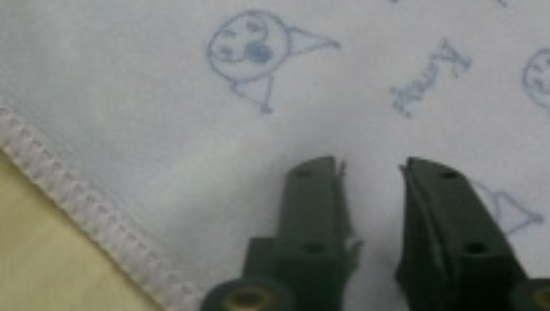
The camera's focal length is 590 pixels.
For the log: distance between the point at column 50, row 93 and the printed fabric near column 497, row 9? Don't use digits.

thirteen centimetres

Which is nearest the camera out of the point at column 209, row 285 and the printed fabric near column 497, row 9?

the point at column 209, row 285

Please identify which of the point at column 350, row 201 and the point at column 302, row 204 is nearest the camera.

the point at column 302, row 204

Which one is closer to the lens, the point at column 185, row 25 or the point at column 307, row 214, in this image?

the point at column 307, row 214

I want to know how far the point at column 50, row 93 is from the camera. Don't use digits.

twelve centimetres

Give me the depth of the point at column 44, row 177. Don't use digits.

eleven centimetres

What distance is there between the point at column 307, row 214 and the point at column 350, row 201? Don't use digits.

four centimetres

